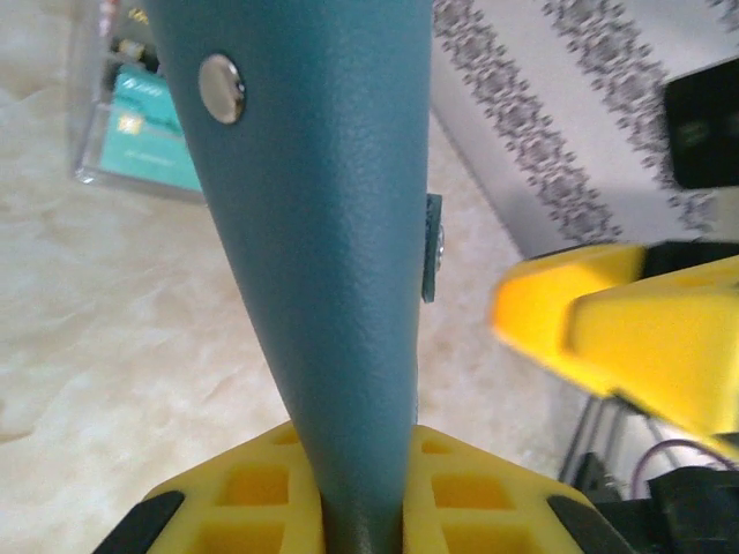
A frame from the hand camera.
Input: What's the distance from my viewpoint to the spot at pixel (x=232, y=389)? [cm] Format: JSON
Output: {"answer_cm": 26}
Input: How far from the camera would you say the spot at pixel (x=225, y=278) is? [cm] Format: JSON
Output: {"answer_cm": 29}
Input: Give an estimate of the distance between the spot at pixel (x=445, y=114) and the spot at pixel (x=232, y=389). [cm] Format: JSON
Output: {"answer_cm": 58}
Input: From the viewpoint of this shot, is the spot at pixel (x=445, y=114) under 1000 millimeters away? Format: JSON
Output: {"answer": true}
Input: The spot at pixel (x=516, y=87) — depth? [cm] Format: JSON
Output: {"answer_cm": 63}
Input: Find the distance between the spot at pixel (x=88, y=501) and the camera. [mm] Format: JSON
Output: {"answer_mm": 195}
